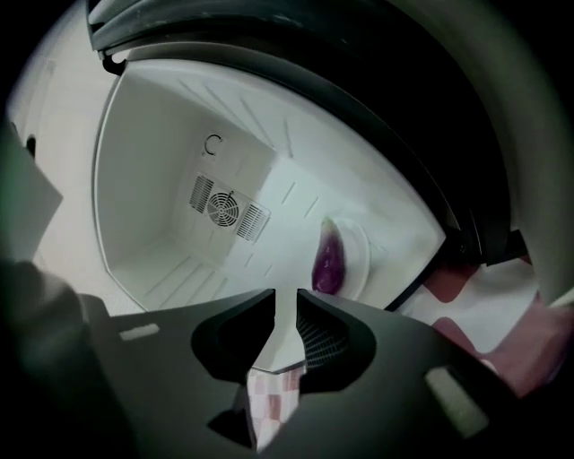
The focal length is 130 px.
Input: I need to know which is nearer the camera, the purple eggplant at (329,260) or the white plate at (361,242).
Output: The purple eggplant is closer to the camera.
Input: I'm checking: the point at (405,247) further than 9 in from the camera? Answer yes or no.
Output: no
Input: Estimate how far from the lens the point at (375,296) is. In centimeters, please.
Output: Its depth is about 14 cm.
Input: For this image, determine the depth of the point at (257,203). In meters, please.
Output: Roughly 0.30 m from the viewpoint.
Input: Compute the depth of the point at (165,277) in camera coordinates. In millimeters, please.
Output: Roughly 244 mm from the viewpoint.
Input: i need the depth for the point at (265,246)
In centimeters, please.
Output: Approximately 34 cm.
